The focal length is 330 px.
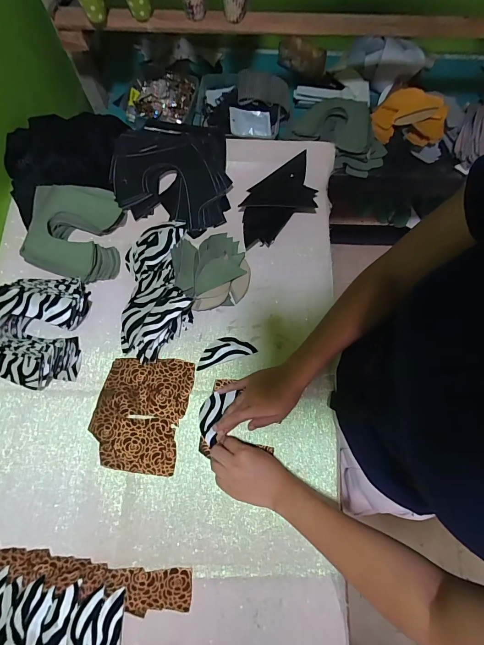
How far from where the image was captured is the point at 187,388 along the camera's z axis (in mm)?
540

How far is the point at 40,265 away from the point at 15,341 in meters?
0.140

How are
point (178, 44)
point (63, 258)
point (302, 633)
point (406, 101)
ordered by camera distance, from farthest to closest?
point (178, 44) → point (406, 101) → point (63, 258) → point (302, 633)

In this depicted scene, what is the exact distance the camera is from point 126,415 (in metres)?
0.520

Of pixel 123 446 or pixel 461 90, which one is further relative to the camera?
pixel 461 90

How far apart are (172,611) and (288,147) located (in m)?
0.808

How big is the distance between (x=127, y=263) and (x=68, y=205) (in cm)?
14.3

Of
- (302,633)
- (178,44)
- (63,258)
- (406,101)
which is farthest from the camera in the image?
(178,44)

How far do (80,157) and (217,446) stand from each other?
57.0cm

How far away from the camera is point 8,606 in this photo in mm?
447

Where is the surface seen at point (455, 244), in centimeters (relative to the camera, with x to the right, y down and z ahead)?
(19.0, -6.9, 29.3)

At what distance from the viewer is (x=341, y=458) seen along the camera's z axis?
535 mm

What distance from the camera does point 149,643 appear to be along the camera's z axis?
0.442 metres

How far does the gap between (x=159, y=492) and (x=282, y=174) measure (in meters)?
0.610

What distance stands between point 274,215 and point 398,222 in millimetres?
826

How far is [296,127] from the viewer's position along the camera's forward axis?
848 millimetres

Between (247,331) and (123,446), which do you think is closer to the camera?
(123,446)

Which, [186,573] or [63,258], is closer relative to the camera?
[186,573]

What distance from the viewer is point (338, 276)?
4.820 feet

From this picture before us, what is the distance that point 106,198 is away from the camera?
23.57 inches

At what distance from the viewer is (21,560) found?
467 millimetres

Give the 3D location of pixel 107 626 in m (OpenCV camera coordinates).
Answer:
(-0.181, 0.409, 0.443)

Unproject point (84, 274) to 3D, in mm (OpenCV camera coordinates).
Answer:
(-272, -83, 567)
